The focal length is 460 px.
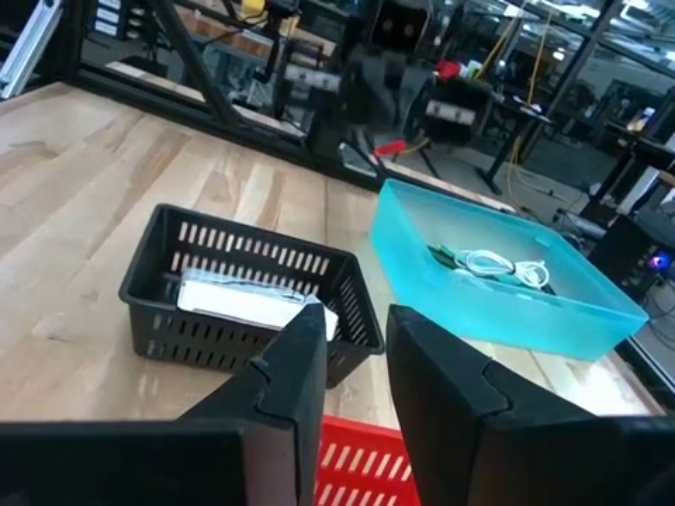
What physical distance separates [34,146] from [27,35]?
18.4 cm

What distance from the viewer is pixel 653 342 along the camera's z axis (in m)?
2.884

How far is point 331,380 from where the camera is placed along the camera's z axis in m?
0.301

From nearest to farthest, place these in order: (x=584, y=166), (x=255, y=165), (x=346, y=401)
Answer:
(x=346, y=401)
(x=255, y=165)
(x=584, y=166)

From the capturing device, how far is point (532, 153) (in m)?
4.613

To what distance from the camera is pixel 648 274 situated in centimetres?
317.7

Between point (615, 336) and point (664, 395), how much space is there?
0.254ft

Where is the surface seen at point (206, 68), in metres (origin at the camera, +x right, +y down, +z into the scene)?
(-0.175, -0.246, 0.600)

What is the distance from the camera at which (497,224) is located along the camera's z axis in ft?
1.938

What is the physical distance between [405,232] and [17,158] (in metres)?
0.364

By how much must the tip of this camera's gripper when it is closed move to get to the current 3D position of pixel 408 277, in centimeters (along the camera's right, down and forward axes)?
(5.9, 0.5, 32.0)

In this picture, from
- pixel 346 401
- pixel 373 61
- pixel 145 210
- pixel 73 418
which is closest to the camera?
pixel 73 418

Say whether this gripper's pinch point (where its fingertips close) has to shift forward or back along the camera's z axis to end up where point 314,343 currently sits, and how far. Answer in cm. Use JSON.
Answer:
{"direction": "back", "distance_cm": 2.7}

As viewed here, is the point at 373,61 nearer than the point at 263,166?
Yes

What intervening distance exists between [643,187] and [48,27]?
13.738ft

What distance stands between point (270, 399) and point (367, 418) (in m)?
0.256

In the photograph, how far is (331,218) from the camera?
548mm

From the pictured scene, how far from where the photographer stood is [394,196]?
486 mm

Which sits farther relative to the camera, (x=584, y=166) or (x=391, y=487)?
(x=584, y=166)

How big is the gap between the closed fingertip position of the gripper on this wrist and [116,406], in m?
0.191

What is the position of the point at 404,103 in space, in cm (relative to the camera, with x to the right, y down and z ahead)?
(5.2, -11.7, 36.0)

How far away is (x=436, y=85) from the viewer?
394 mm

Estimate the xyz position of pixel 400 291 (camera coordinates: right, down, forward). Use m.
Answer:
(0.060, 0.037, 0.443)

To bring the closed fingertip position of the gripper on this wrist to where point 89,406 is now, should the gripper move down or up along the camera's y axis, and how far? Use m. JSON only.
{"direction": "down", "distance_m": 0.063}

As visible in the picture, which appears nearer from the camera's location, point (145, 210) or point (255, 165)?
point (145, 210)

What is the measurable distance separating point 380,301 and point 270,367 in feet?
1.185

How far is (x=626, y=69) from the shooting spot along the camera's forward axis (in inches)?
171.22
